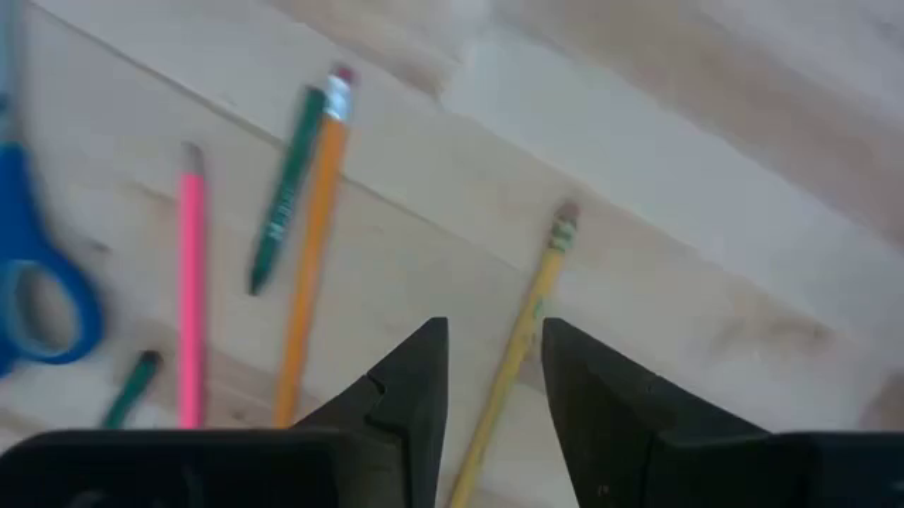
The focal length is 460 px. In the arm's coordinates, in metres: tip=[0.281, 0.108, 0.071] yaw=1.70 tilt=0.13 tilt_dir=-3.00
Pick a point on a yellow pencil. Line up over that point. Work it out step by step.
Yellow pencil: pixel (562, 232)
Going straight down, the gripper lands at: (479, 256)
Gap right in the picture ≈ 0.035 m
Gap up in the picture ≈ 0.010 m
Picture right, in the arm's axes = (cos(yaw), sin(yaw)) = (cos(1.70), sin(1.70)) = (-0.129, 0.992)
Picture up, in the arm's axes = (-sin(yaw), cos(yaw)) = (-0.992, -0.129)
Move = gap right × picture right + gap up × picture up = 0.035 × (-0.129, 0.992) + 0.010 × (-0.992, -0.129) = (-0.014, 0.033) m
Target = tip + move = (0.281, 0.108) + (-0.014, 0.033) = (0.267, 0.141) m
Distance to move = √((-0.014)² + 0.033²) = 0.036 m
Lined up already (within 0.02 m)? 0.036 ≥ 0.02, so no
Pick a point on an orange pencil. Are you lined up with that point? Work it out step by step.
Orange pencil: pixel (334, 133)
Going straight down, the gripper lands at: (479, 256)
Gap right in the picture ≈ -0.058 m
Gap up in the picture ≈ 0.050 m
Picture right, in the arm's axes = (cos(yaw), sin(yaw)) = (cos(1.70), sin(1.70)) = (-0.129, 0.992)
Picture up, in the arm's axes = (-sin(yaw), cos(yaw)) = (-0.992, -0.129)
Move = gap right × picture right + gap up × picture up = -0.058 × (-0.129, 0.992) + 0.050 × (-0.992, -0.129) = (-0.042, -0.064) m
Target = tip + move = (0.281, 0.108) + (-0.042, -0.064) = (0.239, 0.044) m
Distance to move = √((-0.042)² + (-0.064)²) = 0.077 m
Lined up (within 0.02 m)? 0.077 ≥ 0.02, so no
